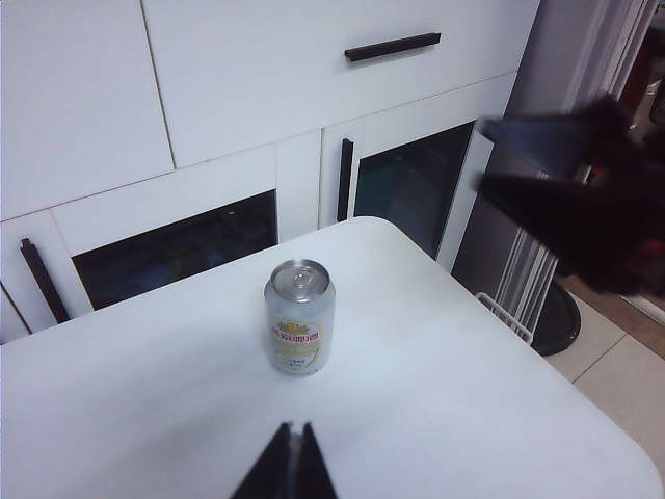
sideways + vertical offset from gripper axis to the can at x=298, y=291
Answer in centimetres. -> 3.1 cm left / 15.5 cm down
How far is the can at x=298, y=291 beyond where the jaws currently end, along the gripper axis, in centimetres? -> approximately 28.3 cm
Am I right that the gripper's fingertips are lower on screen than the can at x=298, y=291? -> yes
